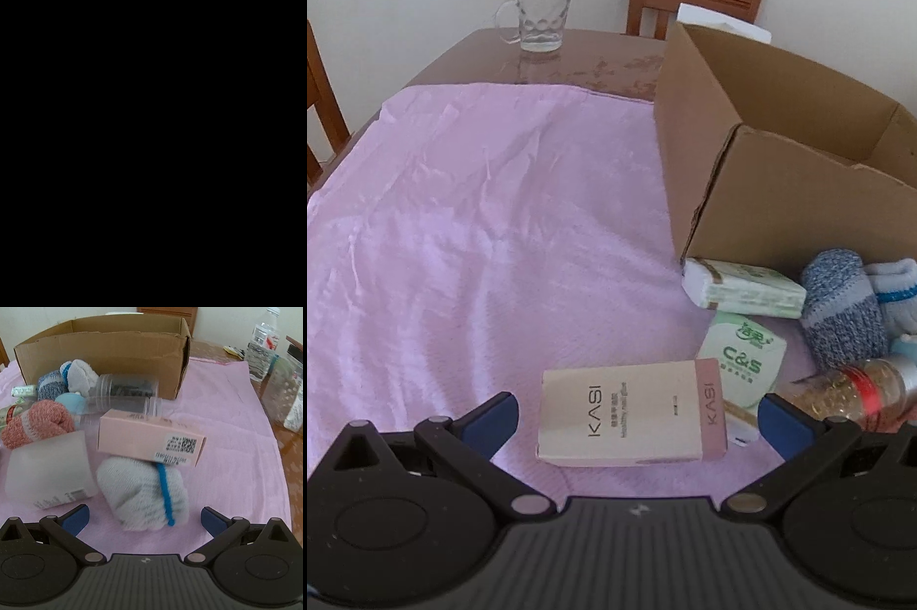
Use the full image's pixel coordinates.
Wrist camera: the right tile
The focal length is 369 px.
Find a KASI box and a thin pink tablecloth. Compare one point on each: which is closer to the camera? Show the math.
KASI box: at (629, 414), depth ≈ 12.8 cm
Thin pink tablecloth: at (456, 253), depth ≈ 20.7 cm
Depths: 12.8 < 20.7
Closer to the camera: KASI box
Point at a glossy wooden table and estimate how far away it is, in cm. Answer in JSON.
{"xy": [593, 56], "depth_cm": 43.1}
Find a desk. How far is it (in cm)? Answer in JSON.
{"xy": [446, 225], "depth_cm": 21.7}
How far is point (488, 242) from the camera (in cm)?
21.5
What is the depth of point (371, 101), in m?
0.96
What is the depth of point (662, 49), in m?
0.49
